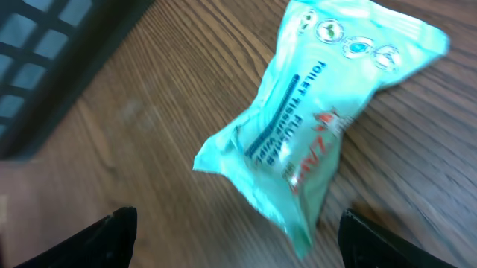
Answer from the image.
> How far should the end effector advance along its axis to be level with the teal packet near (353, 47)?
around 0.050 m
> How far across, left or right, is the teal packet near (353, 47) from the jaws?
0.056 m right
> If I want the jaws centered on the teal packet near (353, 47) vertically in the wrist view, how far up or down do I go?
0.061 m up
